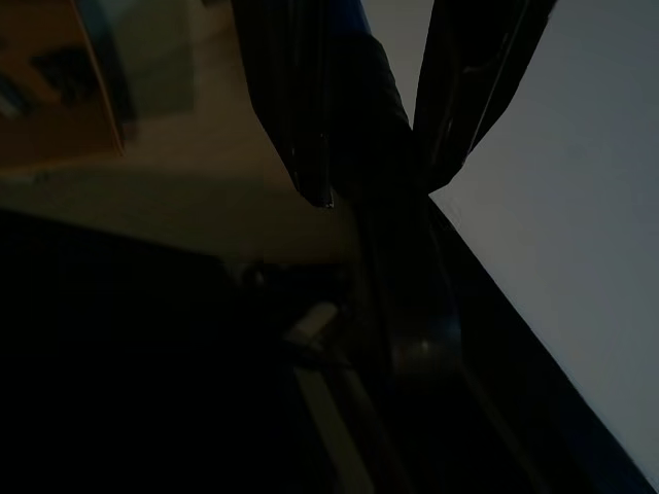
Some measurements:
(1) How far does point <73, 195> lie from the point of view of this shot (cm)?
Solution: 86 centimetres
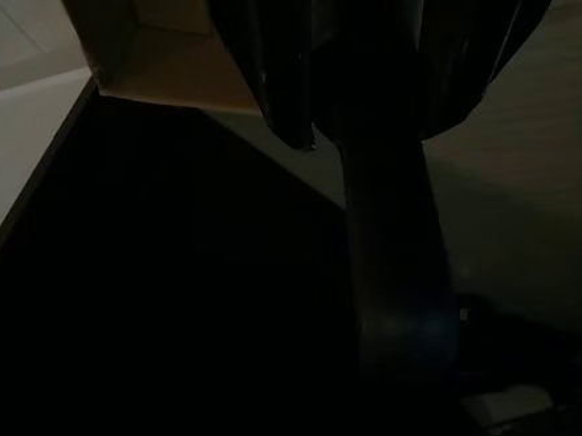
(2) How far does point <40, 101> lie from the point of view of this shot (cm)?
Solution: 91 centimetres
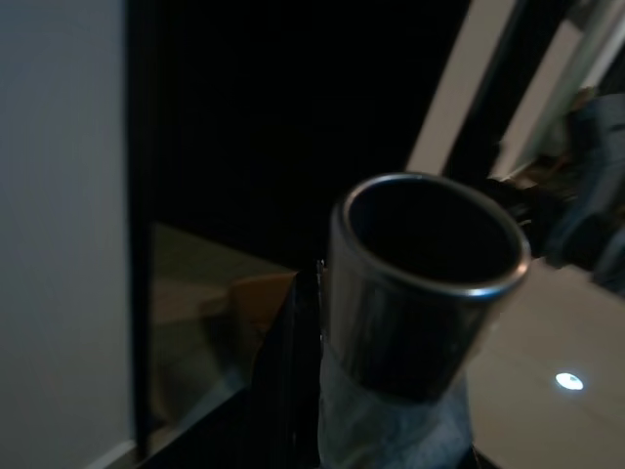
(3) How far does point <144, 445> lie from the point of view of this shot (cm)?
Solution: 72 centimetres
